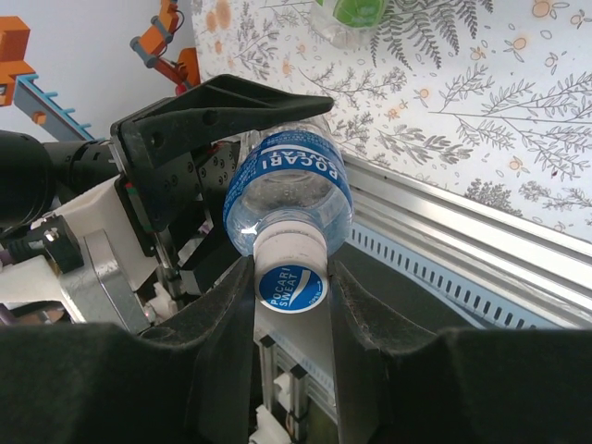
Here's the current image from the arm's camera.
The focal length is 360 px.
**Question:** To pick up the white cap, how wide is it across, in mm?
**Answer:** about 26 millimetres

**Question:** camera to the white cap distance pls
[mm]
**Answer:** about 135 millimetres

